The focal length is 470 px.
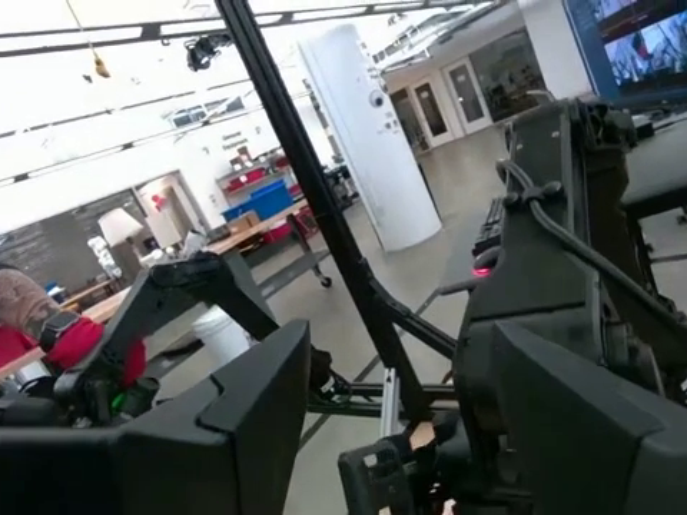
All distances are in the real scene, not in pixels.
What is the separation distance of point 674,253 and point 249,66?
2745mm

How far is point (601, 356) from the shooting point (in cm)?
17.2

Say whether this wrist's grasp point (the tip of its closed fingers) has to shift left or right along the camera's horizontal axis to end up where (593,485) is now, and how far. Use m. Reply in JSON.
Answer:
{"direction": "right", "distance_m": 0.022}

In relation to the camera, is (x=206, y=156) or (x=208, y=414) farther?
(x=206, y=156)

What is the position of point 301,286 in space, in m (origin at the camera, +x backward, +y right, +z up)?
(-4.897, -0.439, -0.309)

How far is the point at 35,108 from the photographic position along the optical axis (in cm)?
412.2

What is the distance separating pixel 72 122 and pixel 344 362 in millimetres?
3491

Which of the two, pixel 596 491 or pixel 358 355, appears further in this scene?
pixel 358 355

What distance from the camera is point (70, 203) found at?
172.72 inches

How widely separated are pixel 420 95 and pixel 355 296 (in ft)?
17.15

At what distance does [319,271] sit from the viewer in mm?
4687

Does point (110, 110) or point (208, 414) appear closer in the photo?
point (208, 414)

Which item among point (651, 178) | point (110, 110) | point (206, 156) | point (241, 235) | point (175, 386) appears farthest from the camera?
point (206, 156)

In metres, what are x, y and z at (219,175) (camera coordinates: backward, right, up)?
(-5.089, -1.343, 0.895)

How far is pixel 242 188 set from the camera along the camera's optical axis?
16.437 feet

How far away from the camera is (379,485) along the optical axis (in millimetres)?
267

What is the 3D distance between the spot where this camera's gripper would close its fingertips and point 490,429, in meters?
0.13

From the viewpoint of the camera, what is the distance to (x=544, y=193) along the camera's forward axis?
0.828 ft

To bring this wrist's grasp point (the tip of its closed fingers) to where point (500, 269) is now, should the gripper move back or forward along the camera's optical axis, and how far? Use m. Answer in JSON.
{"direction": "forward", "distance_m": 0.125}

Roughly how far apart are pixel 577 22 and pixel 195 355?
9.957ft

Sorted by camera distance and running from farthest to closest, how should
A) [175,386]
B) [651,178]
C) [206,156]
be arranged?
[206,156] → [175,386] → [651,178]

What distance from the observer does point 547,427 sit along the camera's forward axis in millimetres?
77

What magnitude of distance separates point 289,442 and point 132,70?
17.038 feet

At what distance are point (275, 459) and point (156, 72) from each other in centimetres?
522.8

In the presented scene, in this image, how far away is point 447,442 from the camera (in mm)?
292

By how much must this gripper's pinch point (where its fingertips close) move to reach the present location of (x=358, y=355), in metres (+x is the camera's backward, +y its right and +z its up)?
(-2.868, 0.085, -0.611)

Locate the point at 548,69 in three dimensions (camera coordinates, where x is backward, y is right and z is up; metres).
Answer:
(-4.855, 2.189, 2.003)
